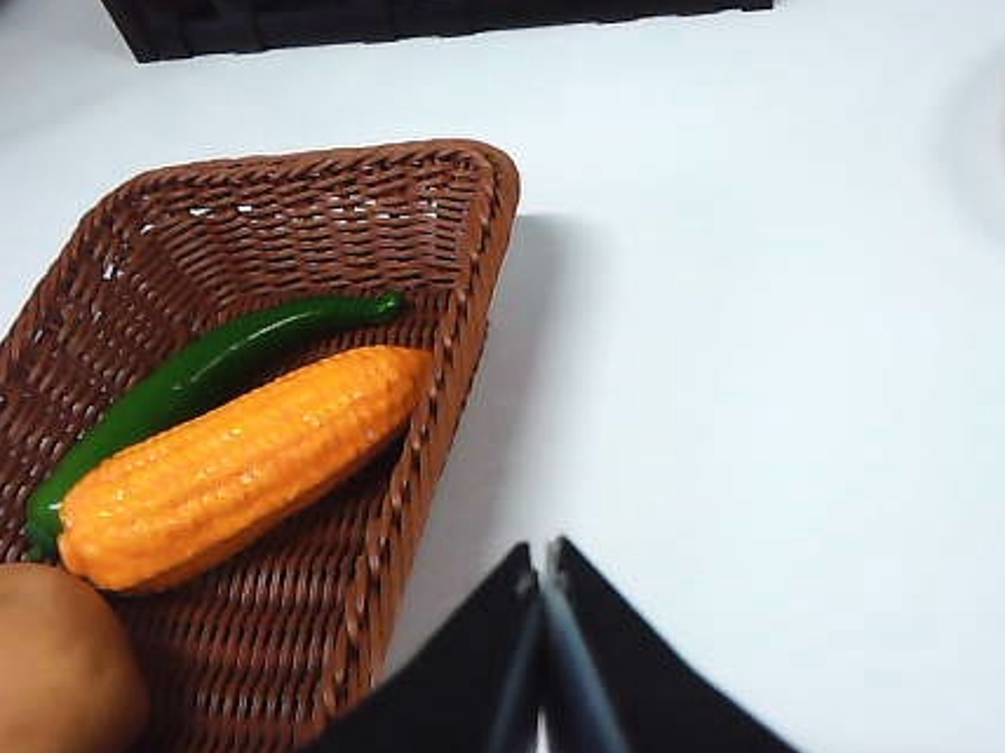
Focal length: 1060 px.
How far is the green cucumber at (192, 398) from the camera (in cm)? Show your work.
True span ≈ 14.1 cm
Opposite edges: (26, 514), (341, 296)
Span in pixels = √((341 − 26)² + (514 − 296)²) = 383 px
Depth = focal length × true span ÷ span in pixels = 1060 × 14.1 ÷ 383 = 39.0 cm
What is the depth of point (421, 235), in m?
0.444
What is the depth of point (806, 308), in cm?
41.3
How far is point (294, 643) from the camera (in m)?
0.351
